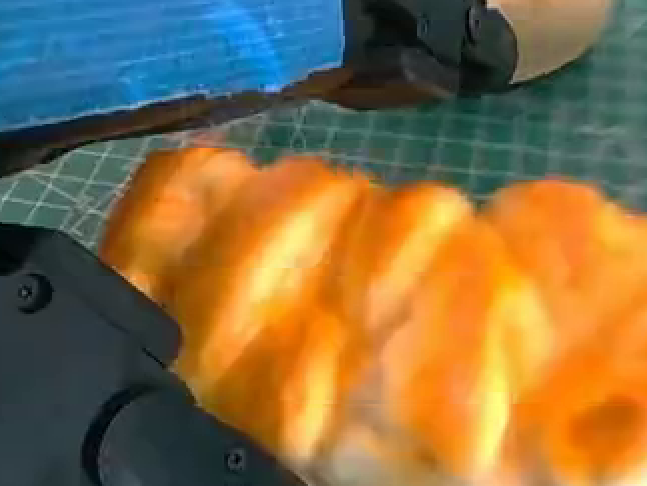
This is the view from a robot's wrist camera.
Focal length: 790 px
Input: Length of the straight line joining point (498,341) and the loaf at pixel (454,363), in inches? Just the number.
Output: 0.3
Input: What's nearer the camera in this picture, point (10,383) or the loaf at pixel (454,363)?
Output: point (10,383)
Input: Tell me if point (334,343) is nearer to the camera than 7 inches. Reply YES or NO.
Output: YES.
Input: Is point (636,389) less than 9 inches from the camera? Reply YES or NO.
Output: YES.
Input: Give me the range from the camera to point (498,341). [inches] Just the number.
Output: 4.5
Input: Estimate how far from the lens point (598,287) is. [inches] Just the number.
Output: 4.7
